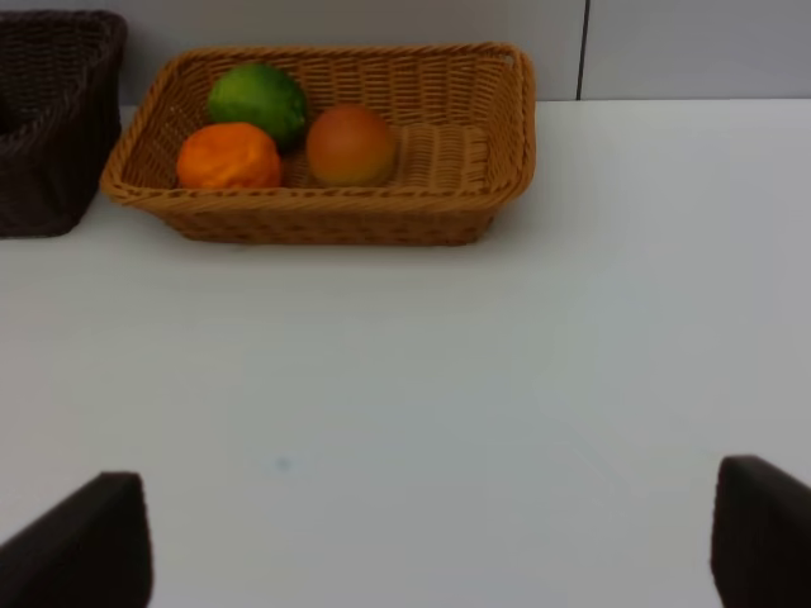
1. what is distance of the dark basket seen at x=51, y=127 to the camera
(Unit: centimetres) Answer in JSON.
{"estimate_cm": 52.3}
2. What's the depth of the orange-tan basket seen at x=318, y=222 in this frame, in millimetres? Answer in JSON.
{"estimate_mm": 529}
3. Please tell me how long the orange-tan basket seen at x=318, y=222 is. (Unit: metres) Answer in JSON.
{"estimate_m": 0.293}
